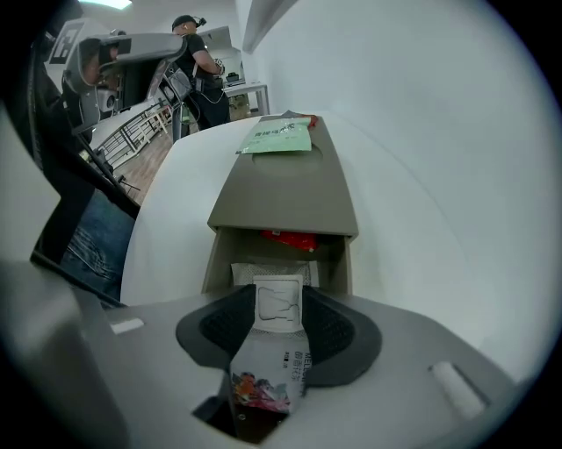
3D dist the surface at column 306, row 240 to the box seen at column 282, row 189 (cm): 6.2
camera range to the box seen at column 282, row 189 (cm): 11.5
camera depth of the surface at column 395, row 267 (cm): 13.2
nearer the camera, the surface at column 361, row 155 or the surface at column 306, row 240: surface at column 306, row 240
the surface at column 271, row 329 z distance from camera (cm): 10.4
